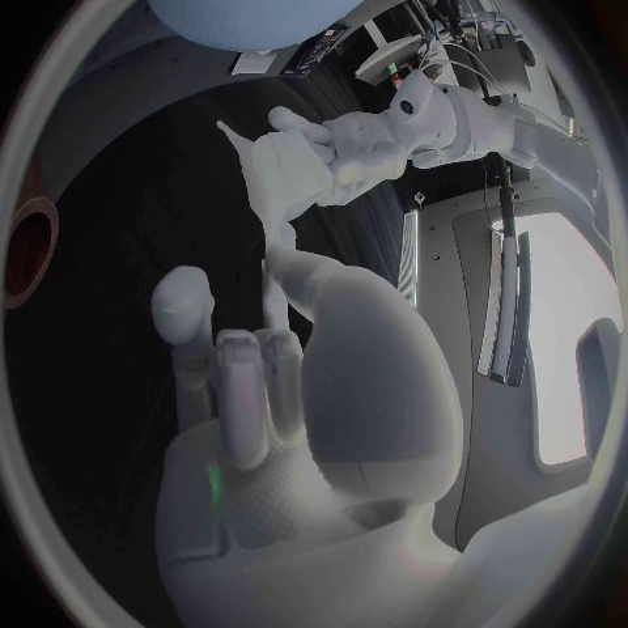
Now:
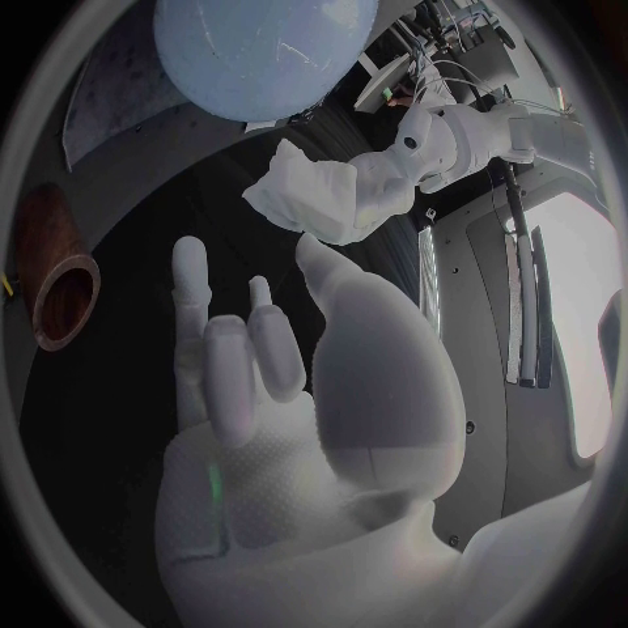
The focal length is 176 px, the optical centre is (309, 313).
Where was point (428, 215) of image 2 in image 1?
[416, 199]
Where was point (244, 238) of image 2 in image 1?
[221, 190]
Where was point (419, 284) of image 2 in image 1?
[399, 263]
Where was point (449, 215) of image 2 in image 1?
[438, 203]
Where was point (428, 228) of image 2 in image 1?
[415, 211]
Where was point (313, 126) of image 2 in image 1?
[308, 83]
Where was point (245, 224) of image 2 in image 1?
[224, 175]
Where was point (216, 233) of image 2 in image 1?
[192, 182]
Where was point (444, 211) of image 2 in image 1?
[433, 198]
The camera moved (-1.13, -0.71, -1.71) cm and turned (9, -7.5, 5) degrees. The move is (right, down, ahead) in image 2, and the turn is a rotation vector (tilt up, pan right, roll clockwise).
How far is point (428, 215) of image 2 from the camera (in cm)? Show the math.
In image 1: (416, 199)
Lens distortion: too large to triangulate
Depth by eye ~ 222.2 cm
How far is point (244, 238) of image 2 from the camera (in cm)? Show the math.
In image 1: (221, 190)
Lens distortion: too large to triangulate
Depth by eye ~ 59.7 cm
